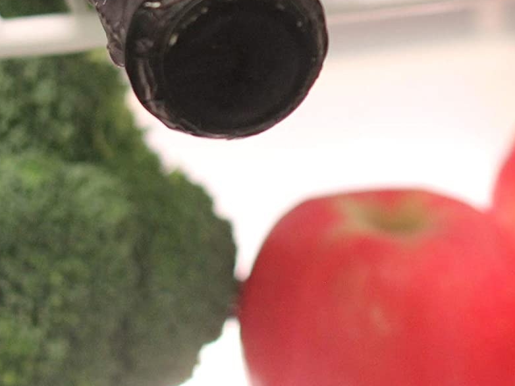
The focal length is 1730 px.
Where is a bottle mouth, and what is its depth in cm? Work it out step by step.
Location: (226, 50)
Edge pixels: (130, 78), (323, 22)
Span in pixels = sqrt((323 - 130)^2 + (78 - 22)^2) = 201 px
Real span: about 3.3 cm
Distance from the camera = focal length * real span / span in pixels = 1730 * 3.3 / 201 = 28.4 cm
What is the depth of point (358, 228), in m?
0.433
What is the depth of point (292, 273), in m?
0.424
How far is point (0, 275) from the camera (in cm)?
40.3
